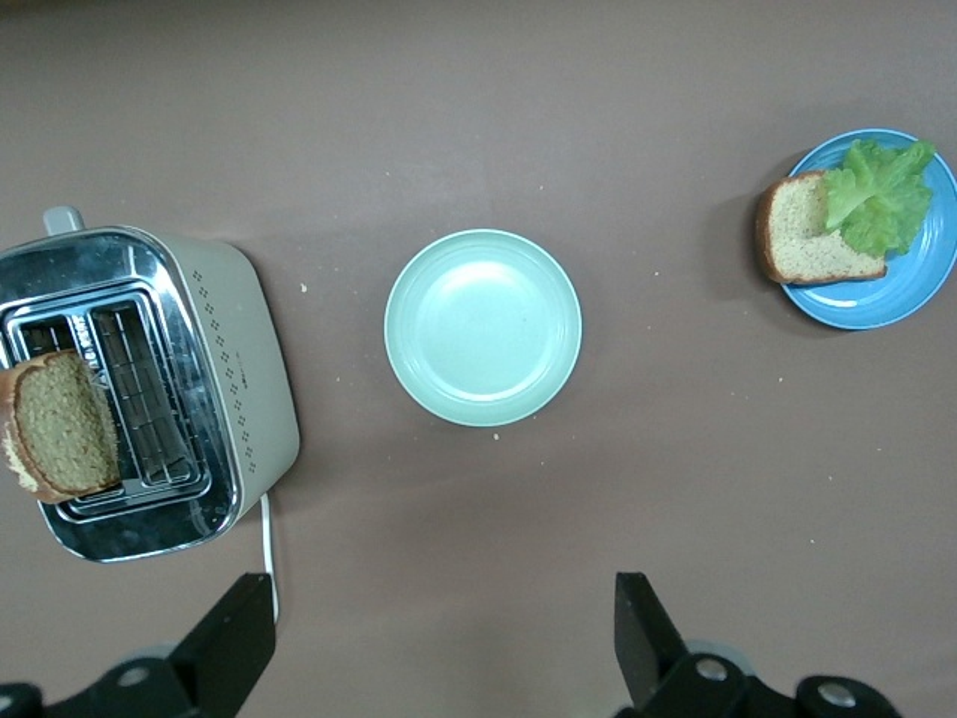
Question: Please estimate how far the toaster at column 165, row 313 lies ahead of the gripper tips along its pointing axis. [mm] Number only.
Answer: 260

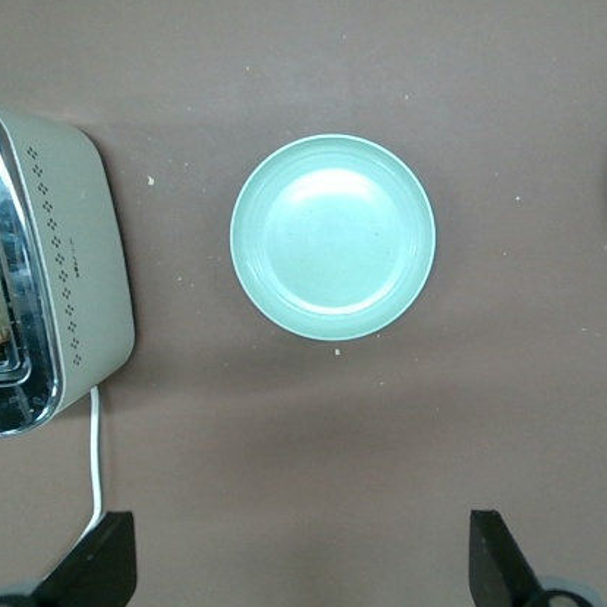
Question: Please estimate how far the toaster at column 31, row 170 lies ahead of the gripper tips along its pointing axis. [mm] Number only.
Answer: 257

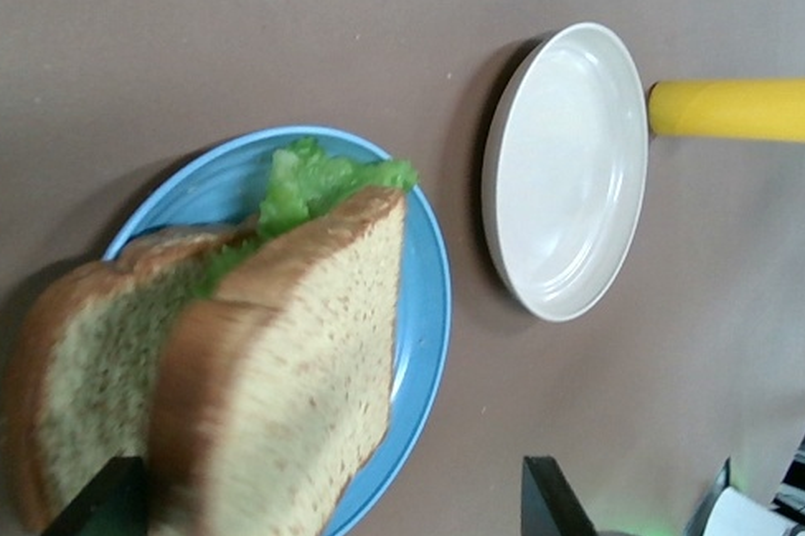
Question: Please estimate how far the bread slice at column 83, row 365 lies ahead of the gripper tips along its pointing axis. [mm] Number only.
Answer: 36

